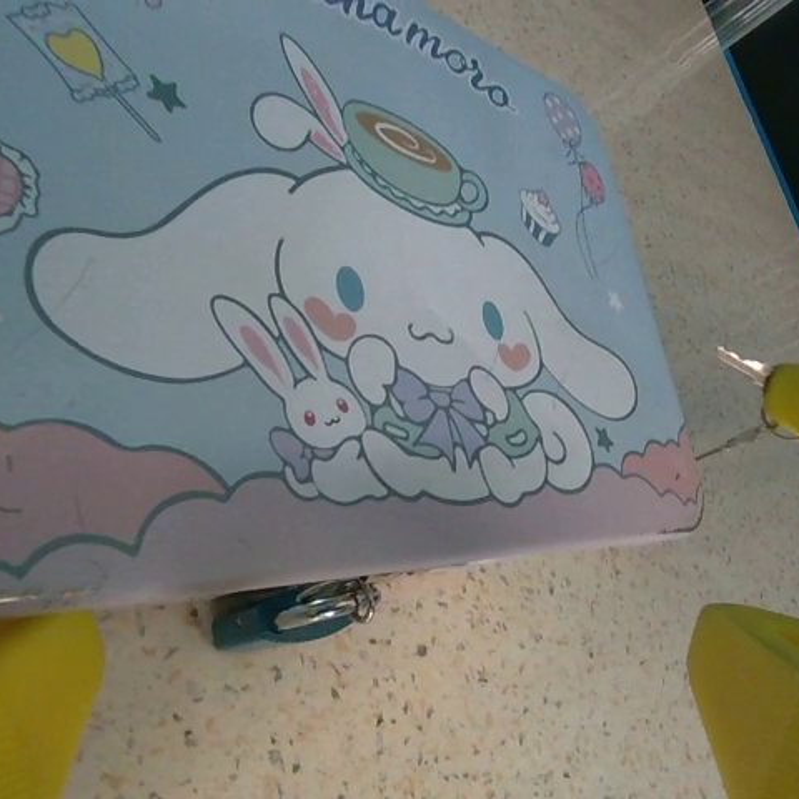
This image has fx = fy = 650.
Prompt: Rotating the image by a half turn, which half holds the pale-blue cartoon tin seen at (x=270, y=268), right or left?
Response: Right

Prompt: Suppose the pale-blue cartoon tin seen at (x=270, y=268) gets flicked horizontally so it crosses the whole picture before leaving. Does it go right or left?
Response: Right

